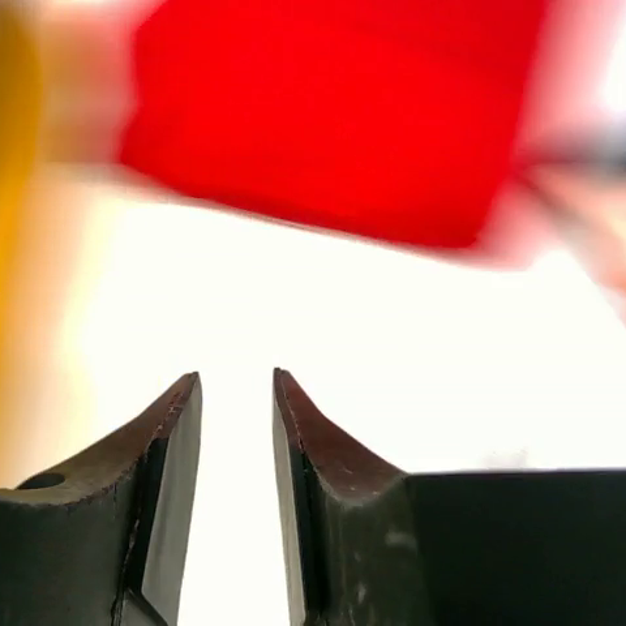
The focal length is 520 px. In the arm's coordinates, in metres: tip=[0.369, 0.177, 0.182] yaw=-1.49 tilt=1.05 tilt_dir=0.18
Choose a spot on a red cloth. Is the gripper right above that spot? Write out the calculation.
Red cloth: at (354, 116)
Where the gripper would land: (297, 394)
Offset right in the image ≈ 0.040 m
Offset up in the image ≈ 0.147 m
Image right, in the arm's axes = (cos(yaw), sin(yaw)) = (cos(-1.49), sin(-1.49)) = (0.081, -0.997)
Image up, in the arm's axes = (-sin(yaw), cos(yaw)) = (0.997, 0.081)
Move = offset right × image right + offset up × image up = 0.040 × (0.081, -0.997) + 0.147 × (0.997, 0.081) = (0.150, -0.028) m
Goal = tip + move = (0.369, 0.177) + (0.150, -0.028) = (0.519, 0.149) m
Length of the move = √(0.150² + (-0.028)²) = 0.153 m
Lined up (within 0.02 m)? 0.153 ≥ 0.02, so no
